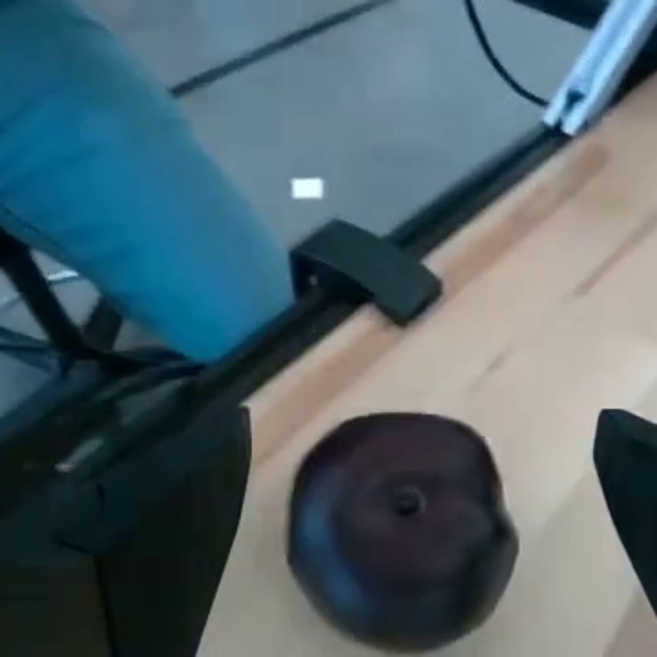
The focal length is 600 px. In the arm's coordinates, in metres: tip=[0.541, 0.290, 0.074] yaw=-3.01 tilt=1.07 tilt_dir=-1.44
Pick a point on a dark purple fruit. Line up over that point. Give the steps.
Dark purple fruit: pixel (402, 541)
Where the gripper would land: (418, 496)
Gap right in the image ~ -0.003 m
Gap up in the image ~ -0.010 m
Image right, in the arm's axes = (cos(yaw), sin(yaw)) = (cos(-3.01), sin(-3.01)) = (-0.991, -0.131)
Image up, in the arm's axes = (-sin(yaw), cos(yaw)) = (0.131, -0.991)
Move = gap right * image right + gap up * image up = -0.003 * (-0.991, -0.131) + (-0.010) * (0.131, -0.991) = (0.002, 0.010) m
Target = tip + move = (0.541, 0.290) + (0.002, 0.010) = (0.543, 0.300) m
Distance to move = sqrt(0.002**2 + 0.010**2) = 0.010 m
Lined up before the move (within 0.02 m)? 0.010 < 0.02, so yes
